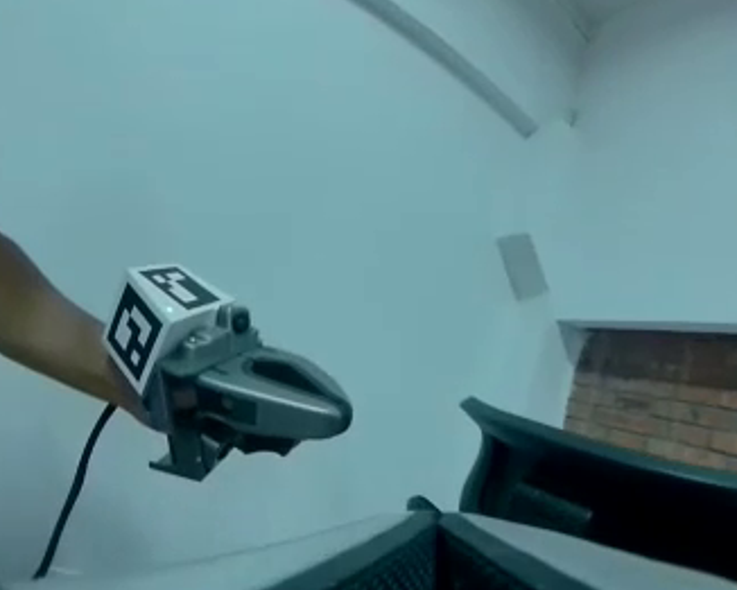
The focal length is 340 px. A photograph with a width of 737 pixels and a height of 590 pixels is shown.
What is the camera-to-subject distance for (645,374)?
2.711 feet

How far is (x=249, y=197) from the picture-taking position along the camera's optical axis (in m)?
0.86

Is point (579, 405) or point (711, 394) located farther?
point (579, 405)

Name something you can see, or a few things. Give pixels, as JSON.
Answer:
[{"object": "chair", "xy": [627, 496]}]

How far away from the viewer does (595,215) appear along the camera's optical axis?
1065mm

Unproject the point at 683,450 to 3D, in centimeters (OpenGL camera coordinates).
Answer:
(85.7, -42.0, -62.8)

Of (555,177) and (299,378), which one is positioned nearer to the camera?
(299,378)

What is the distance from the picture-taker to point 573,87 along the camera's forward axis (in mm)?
1375

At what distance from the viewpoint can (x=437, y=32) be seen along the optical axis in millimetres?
1056

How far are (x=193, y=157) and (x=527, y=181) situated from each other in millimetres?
1112

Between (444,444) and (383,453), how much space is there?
0.23 meters

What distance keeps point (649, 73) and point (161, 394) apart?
6.026ft

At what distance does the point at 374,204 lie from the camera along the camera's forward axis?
3.260 ft

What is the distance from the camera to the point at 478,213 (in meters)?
1.15

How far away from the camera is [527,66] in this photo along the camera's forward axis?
1240mm

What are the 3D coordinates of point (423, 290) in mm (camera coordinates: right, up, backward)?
(169, 15, -1047)

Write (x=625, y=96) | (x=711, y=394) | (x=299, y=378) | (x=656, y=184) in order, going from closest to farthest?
(x=299, y=378) < (x=711, y=394) < (x=656, y=184) < (x=625, y=96)

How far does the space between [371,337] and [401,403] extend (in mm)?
224
